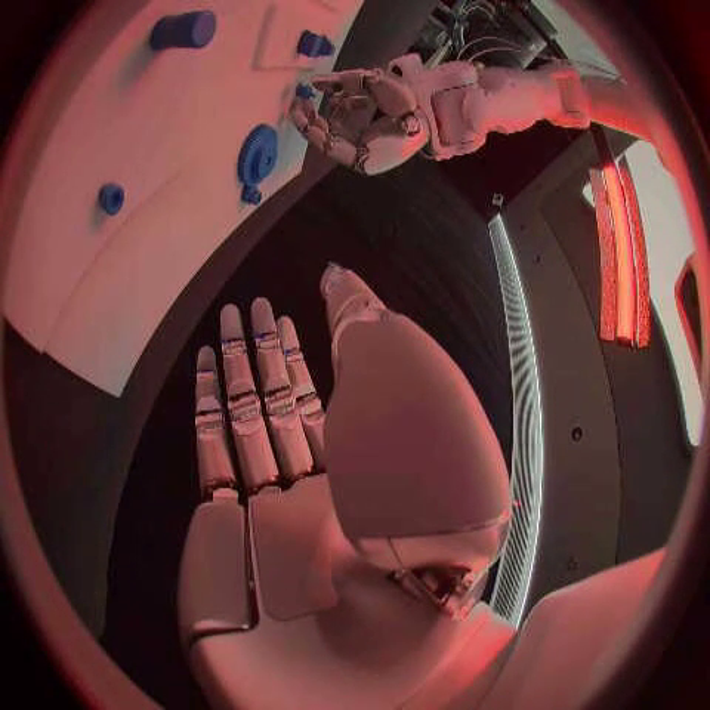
Q1. What's the z-distance of pixel 243,147 from the camera, in meters? No need to be exact. Tell me briefly.
A1. Estimated at 0.14 meters.

Q2. What's the z-distance of pixel 201,224 from the camera, in meters? No need to be exact. Tell me briefly.
A2. Estimated at 0.16 meters.

Q3. What's the z-distance of pixel 252,167 from the camera, in meters? No need to be exact. Tell me briefly.
A3. Estimated at 0.17 meters.

Q4. What's the z-distance of pixel 238,193 from the camera, in meters? No need to be exact. Tell me briefly.
A4. Estimated at 0.19 meters.

Q5. What's the z-distance of pixel 269,156 from the camera, in meters? No need to be exact. Tell me briefly.
A5. Estimated at 0.17 meters.

Q6. What's the z-distance of pixel 255,181 from the camera, in meters? No need to be exact. Tell me briefly.
A6. Estimated at 0.18 meters.

Q7. what's the real distance pixel 255,181 to pixel 201,224
Use meters. No need to be exact. Tell me briefly.
A7. ~0.07 meters

